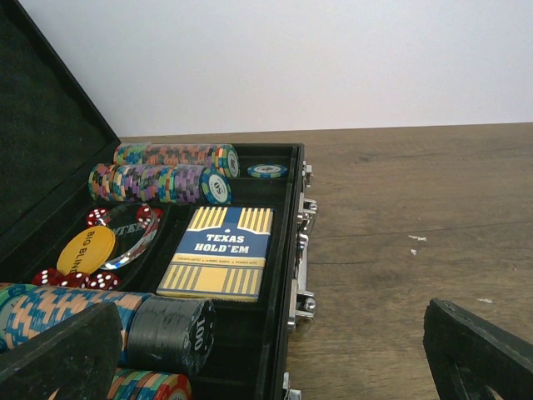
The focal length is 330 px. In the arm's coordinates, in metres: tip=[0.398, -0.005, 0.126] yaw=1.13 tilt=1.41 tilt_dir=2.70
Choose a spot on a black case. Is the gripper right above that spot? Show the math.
Black case: pixel (56, 135)
Where the gripper would land: below the picture
Error right in the picture ≈ -0.202 m
Error up in the picture ≈ 0.230 m
Picture right, in the arm's axes = (cos(yaw), sin(yaw)) = (cos(1.13), sin(1.13)) = (0.427, 0.904)
Picture up, in the arm's axes = (-sin(yaw), cos(yaw)) = (-0.904, 0.427)
Move = error right × picture right + error up × picture up = -0.202 × (0.427, 0.904) + 0.230 × (-0.904, 0.427) = (-0.294, -0.084) m
Goal = tip + move = (0.398, -0.005) + (-0.294, -0.084) = (0.104, -0.089) m
Distance to move = √((-0.294)² + (-0.084)²) = 0.306 m
Lined up (within 0.02 m)? 0.306 ≥ 0.02, so no
